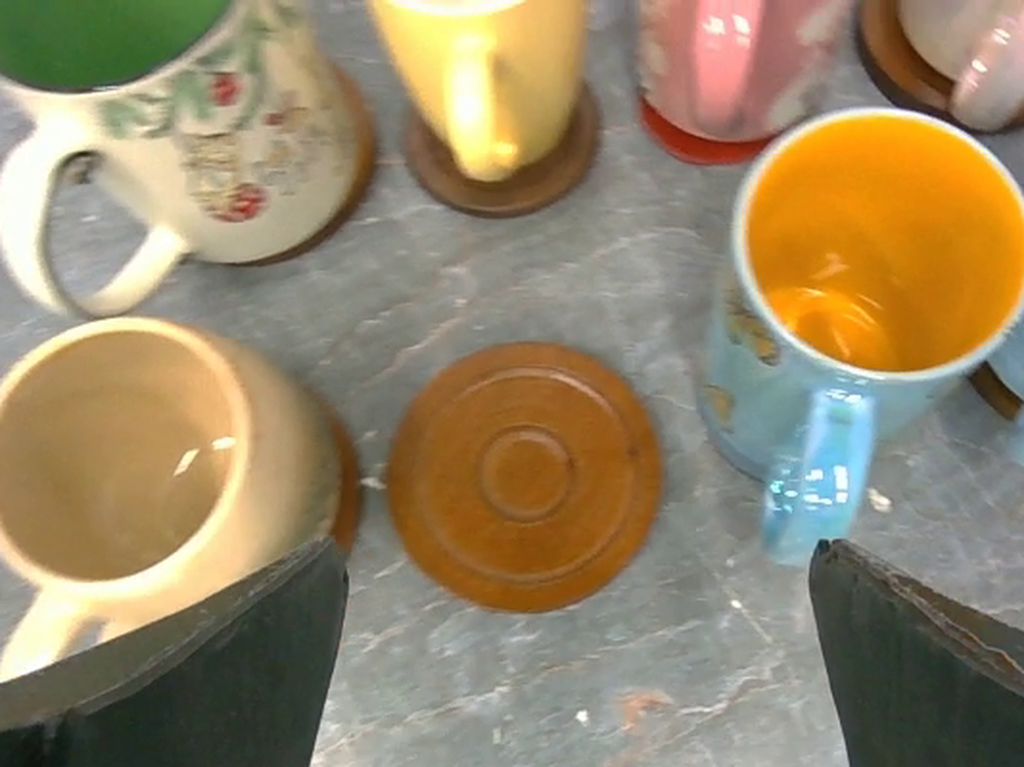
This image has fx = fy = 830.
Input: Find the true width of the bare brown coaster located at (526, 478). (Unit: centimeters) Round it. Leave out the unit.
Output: 11
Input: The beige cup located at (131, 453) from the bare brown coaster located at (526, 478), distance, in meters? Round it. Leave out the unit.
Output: 0.15
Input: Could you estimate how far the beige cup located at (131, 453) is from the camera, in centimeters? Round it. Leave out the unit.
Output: 30
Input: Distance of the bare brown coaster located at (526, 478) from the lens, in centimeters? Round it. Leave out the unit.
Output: 33
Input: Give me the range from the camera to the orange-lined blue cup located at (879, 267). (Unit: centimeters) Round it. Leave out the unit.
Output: 31
